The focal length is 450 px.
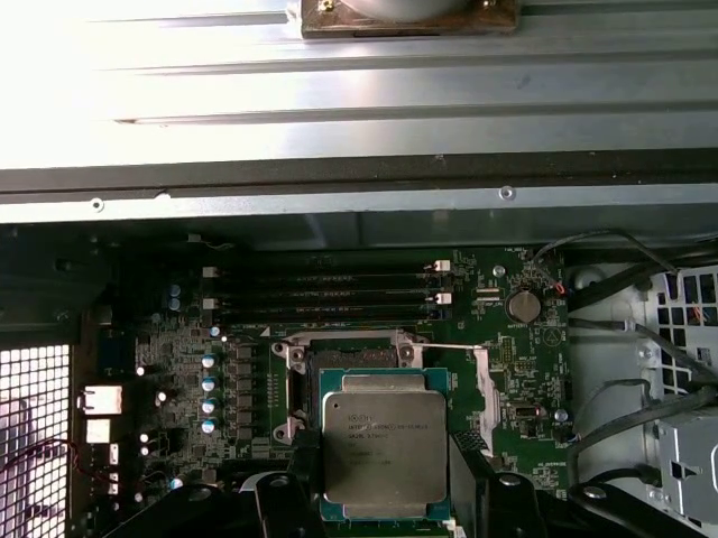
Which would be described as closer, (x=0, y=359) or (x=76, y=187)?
(x=76, y=187)

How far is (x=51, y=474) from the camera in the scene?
0.245 metres

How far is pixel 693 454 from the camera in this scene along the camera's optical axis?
20.3cm

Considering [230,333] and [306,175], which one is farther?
[230,333]

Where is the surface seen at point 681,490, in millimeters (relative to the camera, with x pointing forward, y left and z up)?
(203, -149, -100)

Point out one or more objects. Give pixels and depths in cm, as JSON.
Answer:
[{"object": "cpu", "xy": [384, 443], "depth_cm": 15.0}, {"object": "coin battery", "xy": [524, 306], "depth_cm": 28.7}]

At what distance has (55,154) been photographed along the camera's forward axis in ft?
1.036

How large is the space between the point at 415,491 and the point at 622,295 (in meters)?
0.238

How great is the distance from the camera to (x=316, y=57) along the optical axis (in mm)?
318

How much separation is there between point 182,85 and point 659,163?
11.93 inches

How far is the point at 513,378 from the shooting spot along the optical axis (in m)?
0.289

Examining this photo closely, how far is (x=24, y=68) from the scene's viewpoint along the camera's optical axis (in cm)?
32.3

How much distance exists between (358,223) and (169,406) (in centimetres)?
18.2

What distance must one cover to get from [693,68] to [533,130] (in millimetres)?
123

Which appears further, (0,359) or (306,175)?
(0,359)

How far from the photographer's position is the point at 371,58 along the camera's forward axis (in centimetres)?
31.7

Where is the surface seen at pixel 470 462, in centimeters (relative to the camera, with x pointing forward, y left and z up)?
(12.4, -3.1, -5.3)

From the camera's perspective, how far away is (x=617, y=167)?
0.145m
